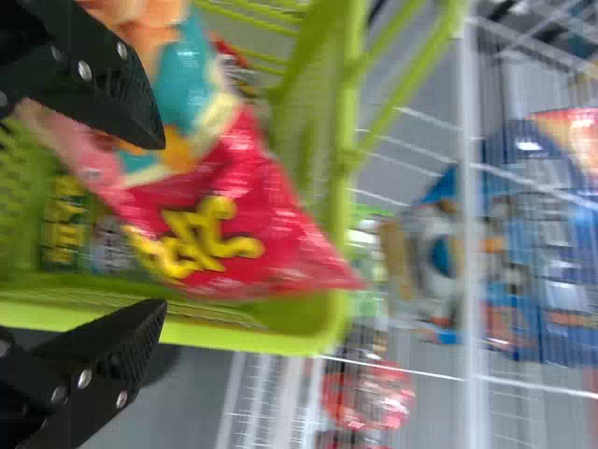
In three-dimensional space, how far apart are the spot at pixel [526, 172] and the spot at pixel [38, 78] in cm? Answer in a sentence.

The distance from the spot at pixel [526, 172] to the spot at pixel [38, 78] is 43 centimetres.

Looking at this photo, what's the depth of the spot at pixel [133, 118] in cm? Answer in a sentence.

From where the picture was taken, the spot at pixel [133, 118] is about 14 centimetres away.

So how far away from us is the spot at pixel [484, 216] in this picture in cm? Answer in a sentence.

The camera depth at the spot at pixel [484, 216] is 43 centimetres.

Find the distance between the spot at pixel [565, 311] and the camera. Use cm. Answer in a sentence.

The range from the camera to the spot at pixel [565, 311] is 36 centimetres.

